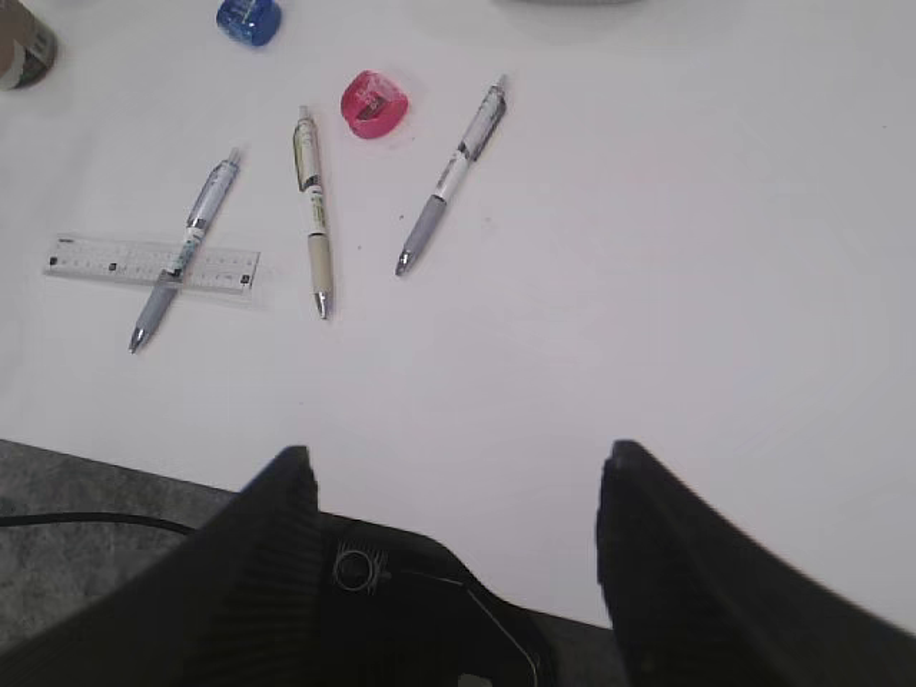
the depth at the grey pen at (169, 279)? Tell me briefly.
The camera is 45.0 cm from the grey pen at (169, 279).
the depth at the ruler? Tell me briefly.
The camera is 44.1 cm from the ruler.
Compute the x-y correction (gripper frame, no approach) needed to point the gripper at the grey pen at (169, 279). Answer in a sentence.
It's 17.6 cm to the left and 9.2 cm down in the gripper's frame.
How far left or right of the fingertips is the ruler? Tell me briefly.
13.9 cm to the left, more or less.
